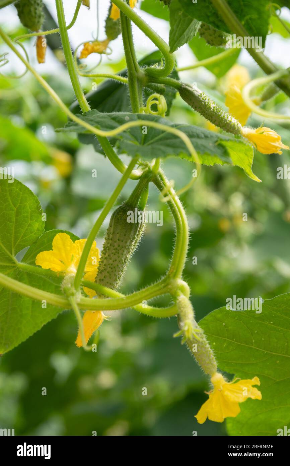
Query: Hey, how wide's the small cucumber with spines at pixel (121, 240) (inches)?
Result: 0.7
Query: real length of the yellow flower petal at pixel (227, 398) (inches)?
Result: 1.5
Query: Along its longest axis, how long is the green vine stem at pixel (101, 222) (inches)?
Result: 2.9
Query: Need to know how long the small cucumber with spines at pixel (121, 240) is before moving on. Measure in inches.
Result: 2.6
